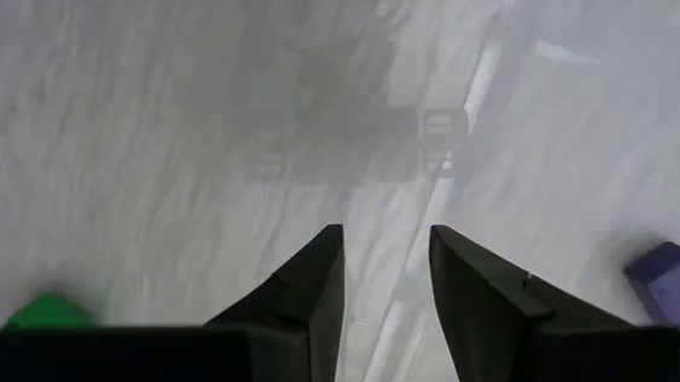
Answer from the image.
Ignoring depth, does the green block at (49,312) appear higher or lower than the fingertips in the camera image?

lower

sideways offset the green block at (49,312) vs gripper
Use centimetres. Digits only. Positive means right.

-14.3

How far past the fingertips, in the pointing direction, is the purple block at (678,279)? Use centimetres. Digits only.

4.8

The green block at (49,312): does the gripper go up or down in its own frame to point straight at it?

down

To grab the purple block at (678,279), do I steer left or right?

right

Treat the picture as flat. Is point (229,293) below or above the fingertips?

below

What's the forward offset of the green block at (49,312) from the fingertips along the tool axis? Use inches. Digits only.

1.8

